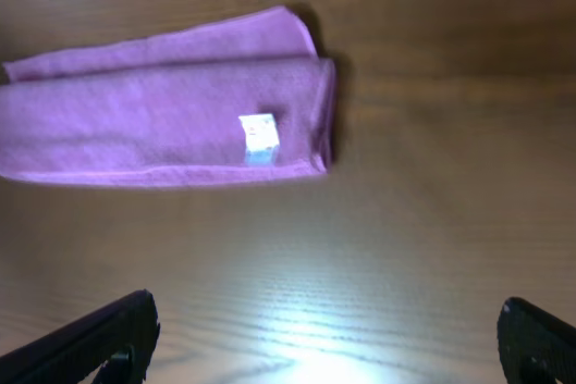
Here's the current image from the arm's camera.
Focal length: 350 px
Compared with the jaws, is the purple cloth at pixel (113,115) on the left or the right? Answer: left
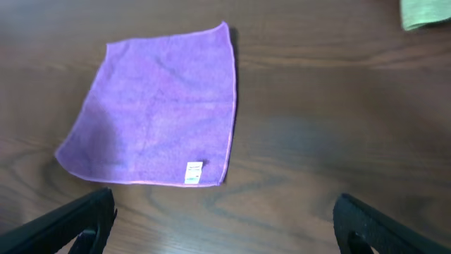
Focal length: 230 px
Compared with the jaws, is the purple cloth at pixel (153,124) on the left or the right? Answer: left
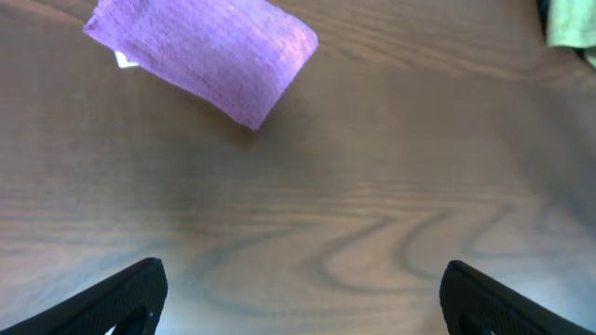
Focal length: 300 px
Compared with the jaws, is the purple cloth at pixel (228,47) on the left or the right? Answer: left
